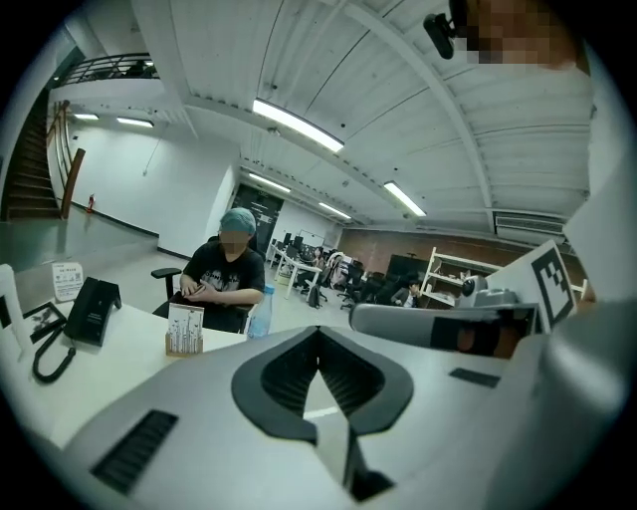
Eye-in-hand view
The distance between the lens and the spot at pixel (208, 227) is 309 centimeters.
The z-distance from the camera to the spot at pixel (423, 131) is 129 centimeters.
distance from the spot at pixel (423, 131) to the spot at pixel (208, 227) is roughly 436 centimeters
